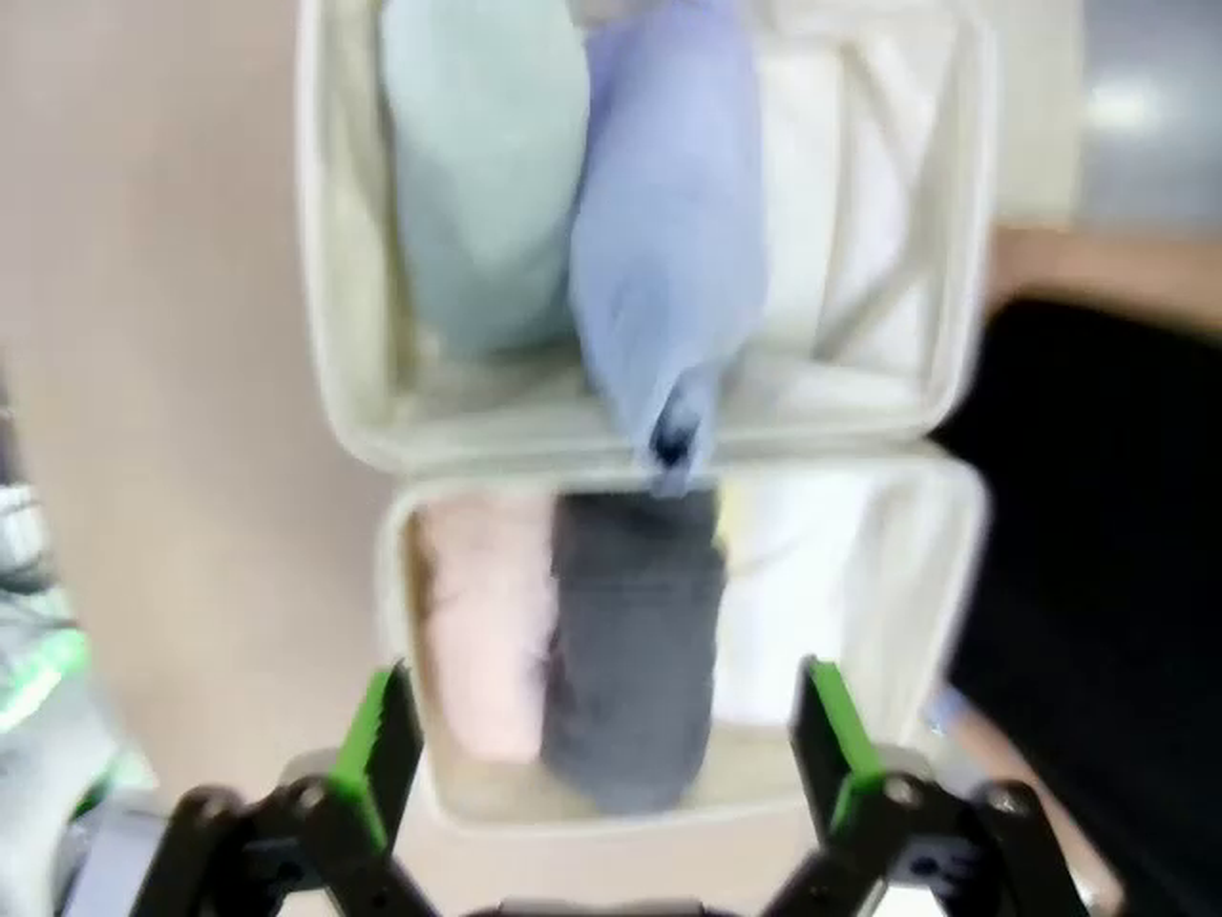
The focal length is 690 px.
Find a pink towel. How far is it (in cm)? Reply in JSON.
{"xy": [489, 619], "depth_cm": 34.9}
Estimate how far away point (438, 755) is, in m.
0.354
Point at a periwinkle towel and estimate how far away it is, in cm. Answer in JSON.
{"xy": [669, 272], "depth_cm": 22.5}
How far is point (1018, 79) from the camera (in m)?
1.162
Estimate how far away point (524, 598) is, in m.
0.345
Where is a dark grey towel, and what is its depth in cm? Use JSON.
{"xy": [638, 568], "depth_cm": 28.9}
